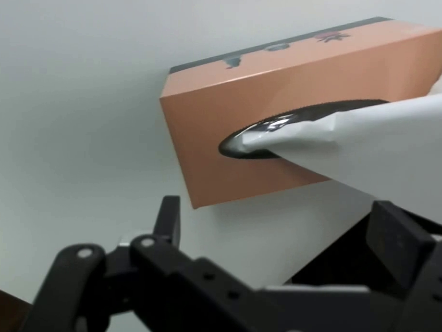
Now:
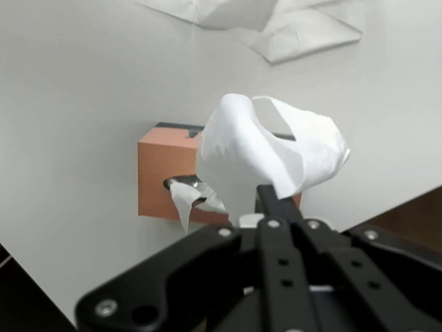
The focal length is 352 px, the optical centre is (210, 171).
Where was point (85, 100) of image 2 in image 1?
[54, 72]
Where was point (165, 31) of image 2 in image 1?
out of view
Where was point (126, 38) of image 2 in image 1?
out of view
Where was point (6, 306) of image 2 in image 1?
out of view
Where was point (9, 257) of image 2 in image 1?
hidden
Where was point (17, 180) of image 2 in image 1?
[8, 216]
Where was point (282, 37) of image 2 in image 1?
out of view
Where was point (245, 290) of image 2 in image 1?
on the gripper
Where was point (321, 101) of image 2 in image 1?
out of view
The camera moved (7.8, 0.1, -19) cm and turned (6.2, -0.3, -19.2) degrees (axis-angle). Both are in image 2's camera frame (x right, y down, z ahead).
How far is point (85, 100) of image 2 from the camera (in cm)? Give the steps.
Same point in image 1: (54, 72)
Lens distortion: small
With the camera's turn undone = (54, 72) rotated by (-6.2, 0.3, 19.2) degrees = (95, 68)
Parallax in y = 68 - 100 = -32 px
Pixels from centre = 68 - 171 = -103 px
Depth = (focal length * move down - pixels from centre * move ahead) / parallax = (352 * 0.1 - (-103) * (-19)) / (-32) = (35.2 - 1957) / (-32) = -1921.8 / (-32) = 60.1 cm
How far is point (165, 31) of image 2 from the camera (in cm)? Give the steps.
Same point in image 1: out of view, so can't triangulate
Depth ≈ 55.4 cm
